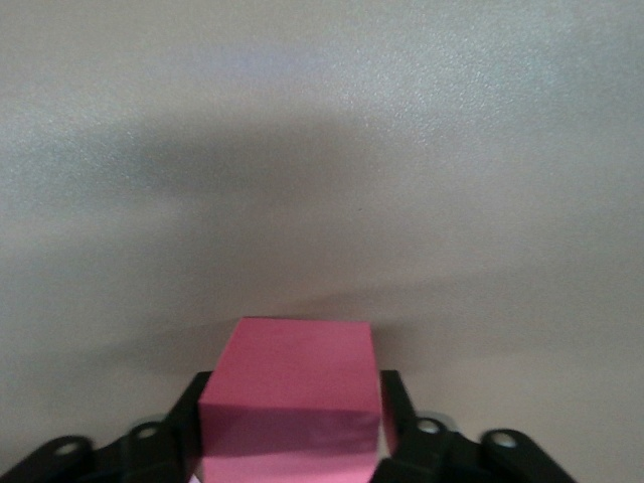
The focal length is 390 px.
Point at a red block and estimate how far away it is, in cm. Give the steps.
Pixel: (289, 403)
Opposite edges: (199, 400), (379, 400)
Size in the image = 379 − 199 = 180 px
Real size ≈ 5.9 cm
Distance = focal length × real size ÷ size in the image = 390 × 5.9 ÷ 180 = 12.8 cm
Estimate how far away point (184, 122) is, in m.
0.15
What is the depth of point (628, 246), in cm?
16.4
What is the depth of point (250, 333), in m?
0.17
